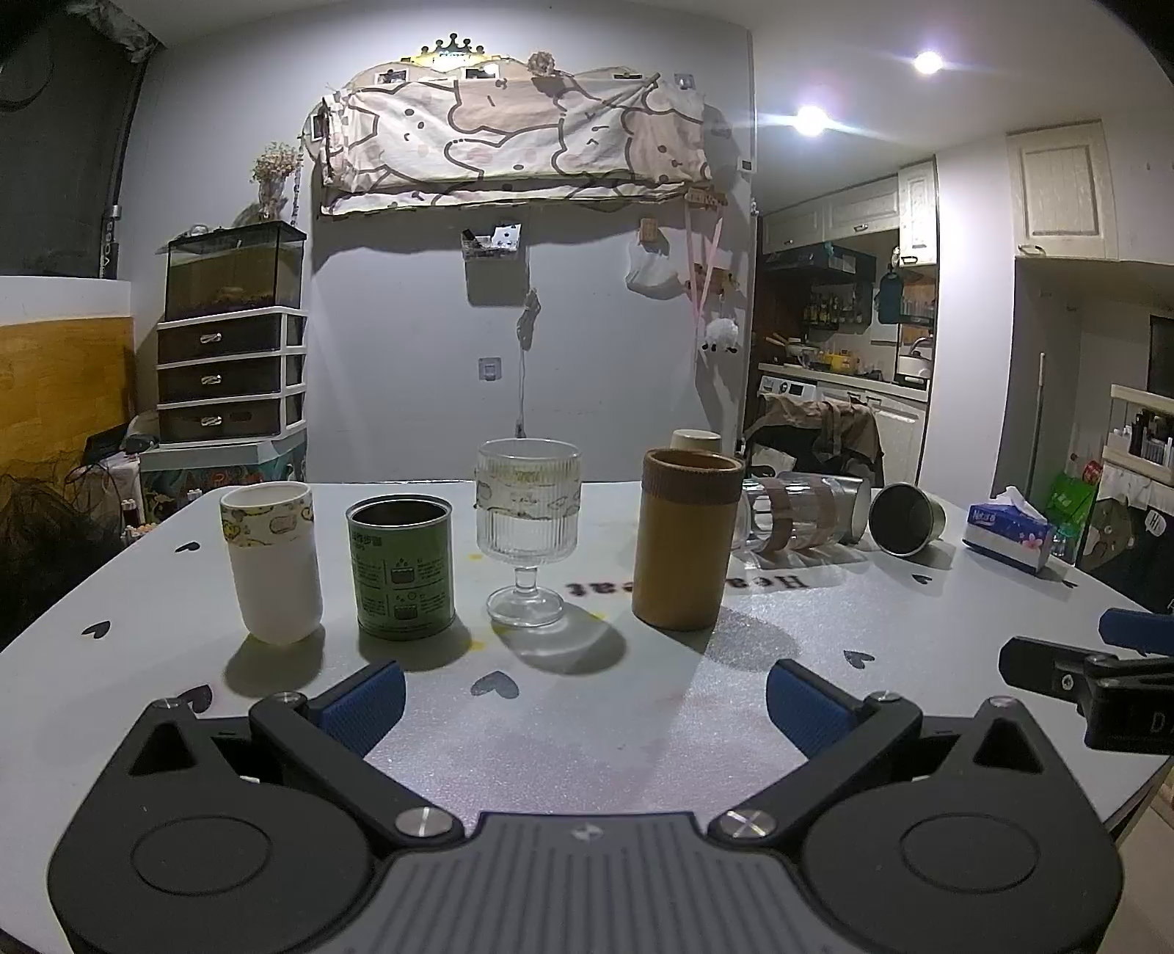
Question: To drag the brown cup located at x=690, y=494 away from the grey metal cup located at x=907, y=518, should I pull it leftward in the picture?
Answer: yes

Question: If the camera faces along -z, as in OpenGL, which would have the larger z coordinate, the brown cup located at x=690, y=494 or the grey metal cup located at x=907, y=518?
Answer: the brown cup

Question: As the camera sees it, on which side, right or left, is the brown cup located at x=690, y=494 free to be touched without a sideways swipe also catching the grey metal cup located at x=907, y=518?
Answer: left

